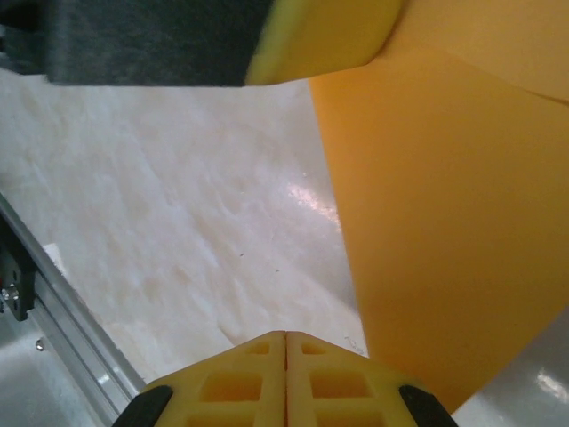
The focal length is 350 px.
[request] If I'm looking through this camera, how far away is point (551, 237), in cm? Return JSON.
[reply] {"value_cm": 7.3}
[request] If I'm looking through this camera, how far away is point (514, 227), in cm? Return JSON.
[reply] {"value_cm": 7.7}
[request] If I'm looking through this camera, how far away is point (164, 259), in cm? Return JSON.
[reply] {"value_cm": 16.1}
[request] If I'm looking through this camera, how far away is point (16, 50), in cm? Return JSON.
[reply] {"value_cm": 6.2}
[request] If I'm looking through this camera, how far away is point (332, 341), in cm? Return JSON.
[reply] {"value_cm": 11.4}
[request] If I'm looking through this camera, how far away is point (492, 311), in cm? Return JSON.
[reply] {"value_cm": 8.3}
